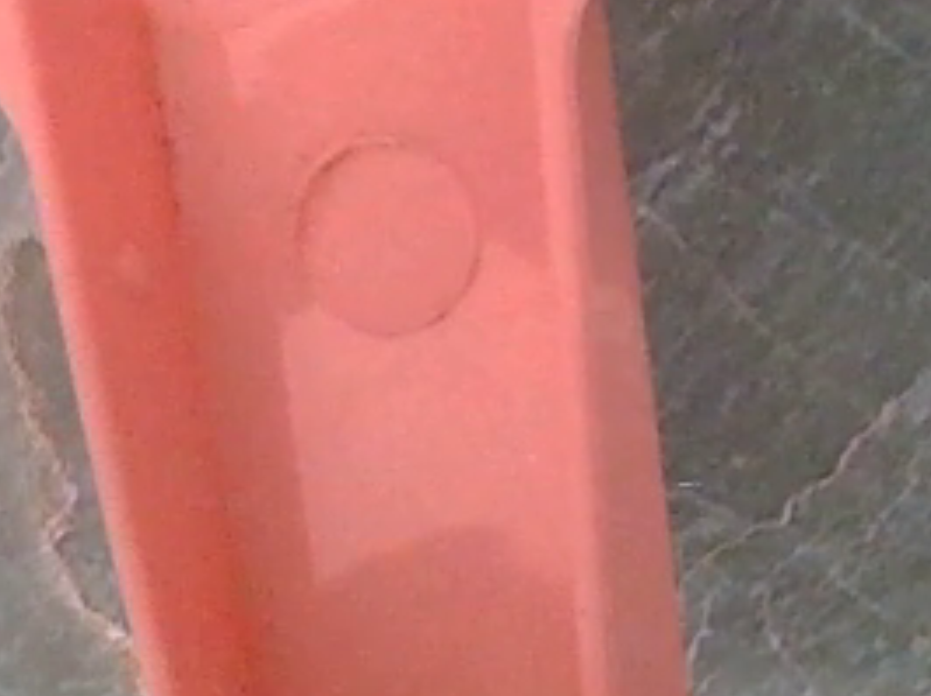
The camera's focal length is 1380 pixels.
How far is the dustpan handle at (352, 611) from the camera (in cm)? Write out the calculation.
Real size ≈ 2.5 cm
Opposite edges: (142, 647), (670, 559)
Size in pixels = sqrt((670 - 142)^2 + (647 - 559)^2) = 535 px
Depth = focal length * real size / size in pixels = 1380 * 2.5 / 535 = 6.4 cm
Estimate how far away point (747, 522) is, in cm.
10.7
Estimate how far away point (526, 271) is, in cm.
6.7
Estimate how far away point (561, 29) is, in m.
0.058
